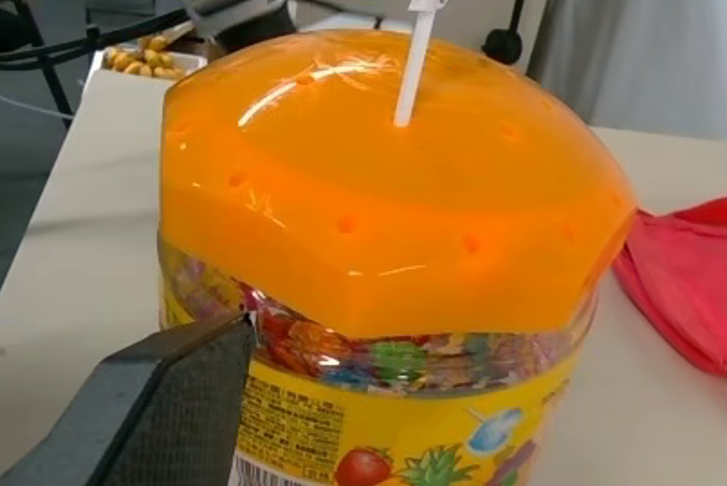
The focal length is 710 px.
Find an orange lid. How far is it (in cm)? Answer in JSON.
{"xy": [477, 219], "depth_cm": 16.4}
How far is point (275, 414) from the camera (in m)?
0.180
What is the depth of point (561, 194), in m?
0.182
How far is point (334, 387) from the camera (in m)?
0.173
